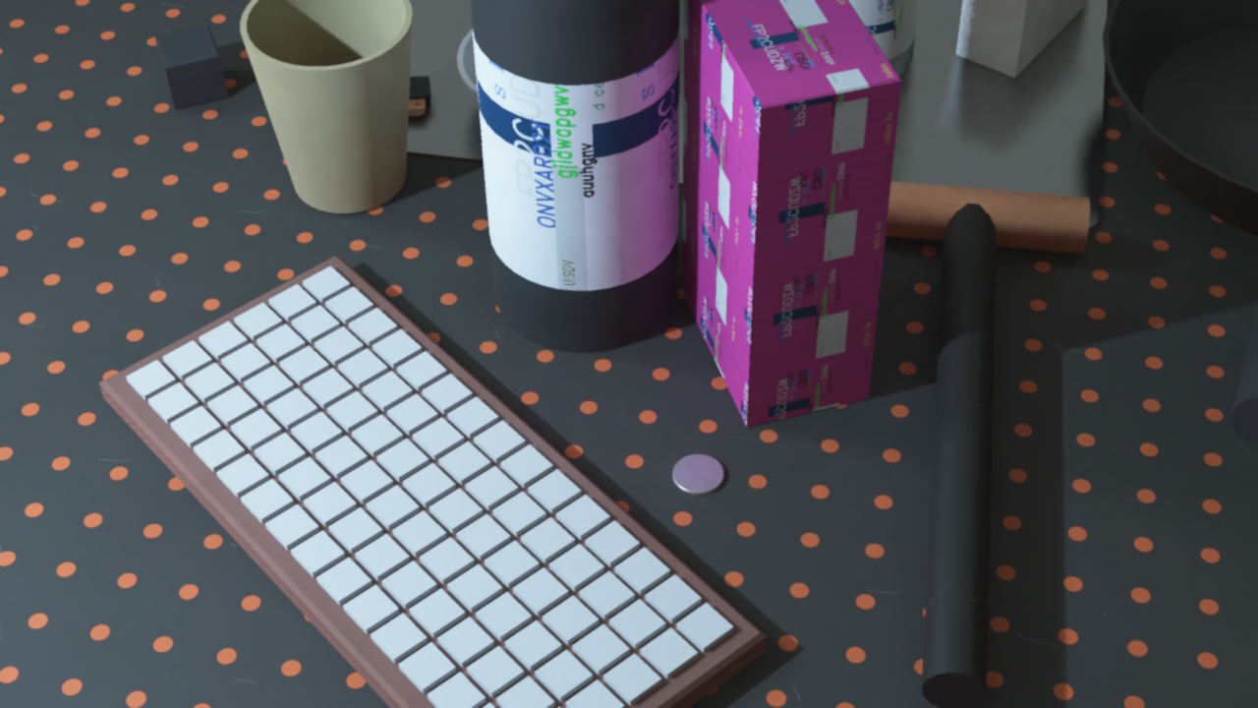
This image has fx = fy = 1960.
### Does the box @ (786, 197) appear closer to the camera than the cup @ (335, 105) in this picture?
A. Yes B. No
A.

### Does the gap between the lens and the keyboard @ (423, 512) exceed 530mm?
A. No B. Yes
B.

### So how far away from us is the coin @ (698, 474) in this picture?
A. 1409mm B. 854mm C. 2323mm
B.

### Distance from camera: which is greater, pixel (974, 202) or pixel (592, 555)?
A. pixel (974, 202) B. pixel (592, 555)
A.

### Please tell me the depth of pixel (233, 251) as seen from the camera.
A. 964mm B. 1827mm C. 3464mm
A.

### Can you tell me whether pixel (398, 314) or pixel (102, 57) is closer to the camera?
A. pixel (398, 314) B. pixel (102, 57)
A.

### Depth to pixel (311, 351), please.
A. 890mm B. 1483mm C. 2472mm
A.

